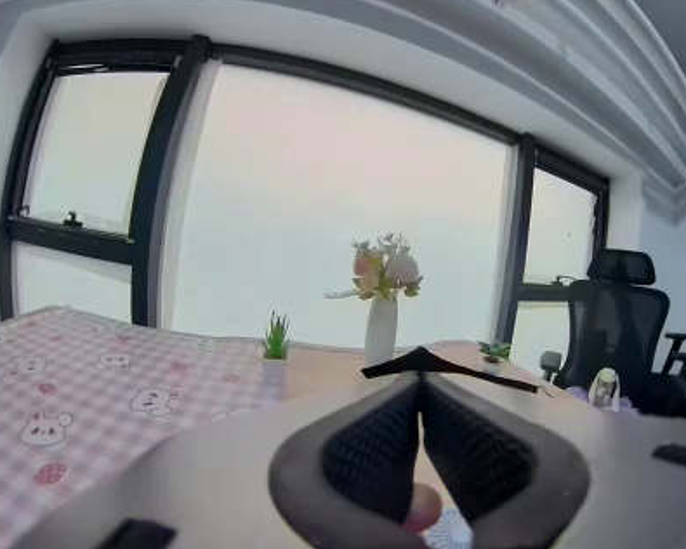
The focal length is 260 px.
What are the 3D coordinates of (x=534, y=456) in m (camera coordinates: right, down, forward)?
(0.041, 0.045, 0.045)

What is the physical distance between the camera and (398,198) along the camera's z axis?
3.741 ft

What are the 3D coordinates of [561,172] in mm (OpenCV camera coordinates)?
(1300, -613, 1146)

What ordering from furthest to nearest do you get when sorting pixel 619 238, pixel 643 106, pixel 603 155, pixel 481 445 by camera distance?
pixel 619 238 > pixel 603 155 > pixel 643 106 > pixel 481 445

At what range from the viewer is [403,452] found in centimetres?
9.0

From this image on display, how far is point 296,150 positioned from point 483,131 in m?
0.940

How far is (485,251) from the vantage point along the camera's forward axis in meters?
1.229

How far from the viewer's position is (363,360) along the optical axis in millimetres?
698

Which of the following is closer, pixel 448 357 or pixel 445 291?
pixel 448 357

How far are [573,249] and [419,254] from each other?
116.6cm

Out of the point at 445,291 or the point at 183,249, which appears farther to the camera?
the point at 445,291

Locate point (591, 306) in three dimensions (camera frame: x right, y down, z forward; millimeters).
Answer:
(1185, 199, 915)

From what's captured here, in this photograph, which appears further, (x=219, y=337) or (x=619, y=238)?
(x=619, y=238)

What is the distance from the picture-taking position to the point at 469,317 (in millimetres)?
1265

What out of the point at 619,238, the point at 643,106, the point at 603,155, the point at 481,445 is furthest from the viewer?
the point at 619,238

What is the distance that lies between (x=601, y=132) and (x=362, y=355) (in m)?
1.708

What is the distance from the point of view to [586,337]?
35.92 inches

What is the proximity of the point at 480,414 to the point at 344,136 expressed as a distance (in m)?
1.200

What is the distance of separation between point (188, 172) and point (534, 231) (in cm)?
176.3

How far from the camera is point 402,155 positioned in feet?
3.655

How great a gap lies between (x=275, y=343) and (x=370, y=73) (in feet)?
3.651

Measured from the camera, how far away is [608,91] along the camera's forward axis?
2.226ft

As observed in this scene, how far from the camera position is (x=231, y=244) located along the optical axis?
1098 millimetres
